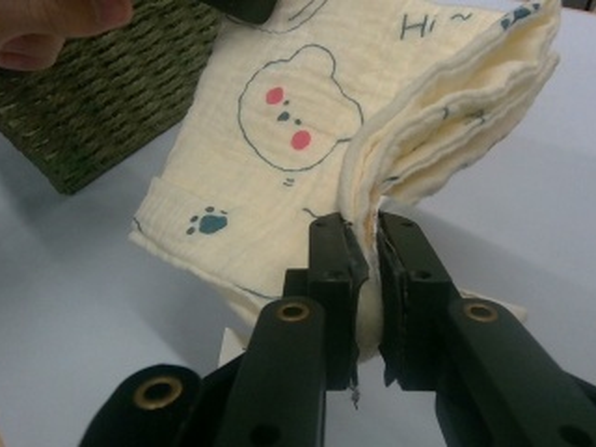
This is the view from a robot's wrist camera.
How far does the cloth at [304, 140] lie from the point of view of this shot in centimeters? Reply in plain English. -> 15.4 centimeters from the camera.
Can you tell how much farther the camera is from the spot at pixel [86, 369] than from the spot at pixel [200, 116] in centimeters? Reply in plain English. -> The spot at pixel [86, 369] is 4.7 centimeters farther back.
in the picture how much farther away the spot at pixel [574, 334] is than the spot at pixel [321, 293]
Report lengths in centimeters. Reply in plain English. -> by 10.2 centimeters
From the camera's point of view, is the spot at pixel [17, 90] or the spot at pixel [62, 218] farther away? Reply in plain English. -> The more distant is the spot at pixel [62, 218].
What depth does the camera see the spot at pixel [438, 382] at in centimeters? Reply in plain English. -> It's roughly 7.4 centimeters from the lens.
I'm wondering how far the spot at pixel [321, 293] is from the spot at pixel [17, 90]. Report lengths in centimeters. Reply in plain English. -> My estimate is 27.9 centimeters.
